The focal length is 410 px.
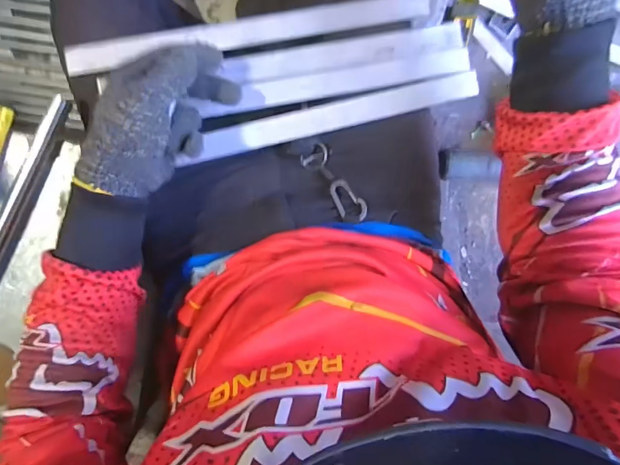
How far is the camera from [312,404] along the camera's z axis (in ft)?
0.884

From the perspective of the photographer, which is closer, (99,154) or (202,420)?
(202,420)

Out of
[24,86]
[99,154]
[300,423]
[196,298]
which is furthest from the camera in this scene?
[24,86]

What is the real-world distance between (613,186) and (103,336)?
435mm

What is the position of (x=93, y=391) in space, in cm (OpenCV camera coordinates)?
(-17.7, 13.0, 32.4)

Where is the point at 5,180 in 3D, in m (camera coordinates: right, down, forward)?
(-0.313, -0.054, 0.403)

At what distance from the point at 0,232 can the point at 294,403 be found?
35.0 cm

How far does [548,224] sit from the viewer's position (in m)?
0.358

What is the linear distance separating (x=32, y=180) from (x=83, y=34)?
0.155 meters

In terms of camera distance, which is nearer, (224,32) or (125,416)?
(125,416)

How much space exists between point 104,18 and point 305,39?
8.01 inches

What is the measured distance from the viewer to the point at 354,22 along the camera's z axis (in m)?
0.423

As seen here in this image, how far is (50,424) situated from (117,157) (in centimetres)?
21.4

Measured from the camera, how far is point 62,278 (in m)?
0.311

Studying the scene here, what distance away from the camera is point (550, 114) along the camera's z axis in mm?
331

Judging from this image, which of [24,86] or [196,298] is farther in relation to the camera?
[24,86]

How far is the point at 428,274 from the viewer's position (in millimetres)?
400

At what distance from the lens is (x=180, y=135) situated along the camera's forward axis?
0.350 metres

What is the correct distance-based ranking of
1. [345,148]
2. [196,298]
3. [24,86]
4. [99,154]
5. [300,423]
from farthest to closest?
[24,86] → [345,148] → [196,298] → [99,154] → [300,423]

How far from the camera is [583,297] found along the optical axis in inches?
12.88

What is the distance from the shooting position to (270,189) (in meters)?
0.432

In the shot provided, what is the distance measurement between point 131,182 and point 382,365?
0.801 feet

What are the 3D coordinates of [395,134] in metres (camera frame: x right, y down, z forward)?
(0.090, -0.105, 0.443)
